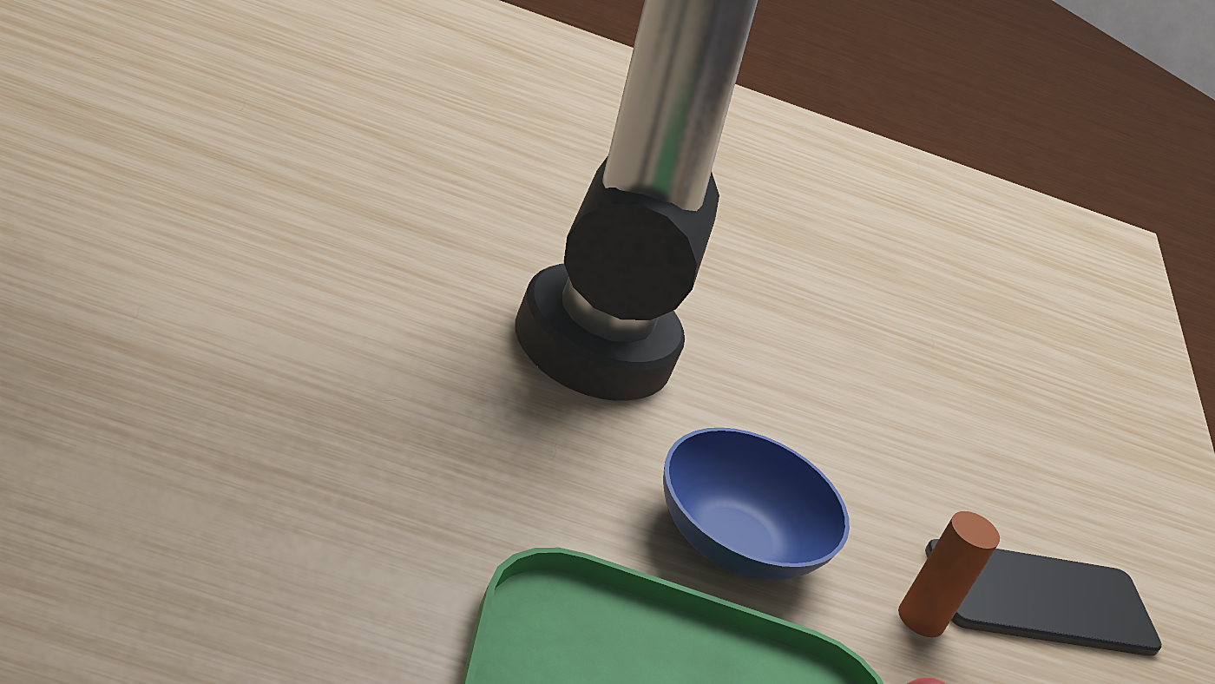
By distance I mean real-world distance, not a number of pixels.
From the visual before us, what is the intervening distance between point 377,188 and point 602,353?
242mm

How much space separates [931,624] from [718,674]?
6.57 inches

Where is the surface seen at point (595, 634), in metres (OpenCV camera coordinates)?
(-0.007, 0.171, 1.147)

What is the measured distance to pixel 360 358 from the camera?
4.199 ft

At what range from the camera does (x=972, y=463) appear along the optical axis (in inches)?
55.96

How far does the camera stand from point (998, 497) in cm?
139.8

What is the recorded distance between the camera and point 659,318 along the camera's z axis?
1.368 m

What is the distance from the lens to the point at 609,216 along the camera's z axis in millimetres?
1259

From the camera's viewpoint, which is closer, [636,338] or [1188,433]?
[636,338]

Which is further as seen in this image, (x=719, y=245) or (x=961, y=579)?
(x=719, y=245)

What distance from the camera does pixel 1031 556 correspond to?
4.402 ft

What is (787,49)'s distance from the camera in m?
3.704

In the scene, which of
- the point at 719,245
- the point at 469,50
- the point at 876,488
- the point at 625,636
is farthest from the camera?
the point at 469,50

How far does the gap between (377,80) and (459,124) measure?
7.6 cm

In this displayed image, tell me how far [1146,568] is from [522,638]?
0.507 meters

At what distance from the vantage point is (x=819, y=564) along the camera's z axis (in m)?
1.211

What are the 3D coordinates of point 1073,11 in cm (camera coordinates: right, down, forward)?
(103.1, -73.0, 433.8)
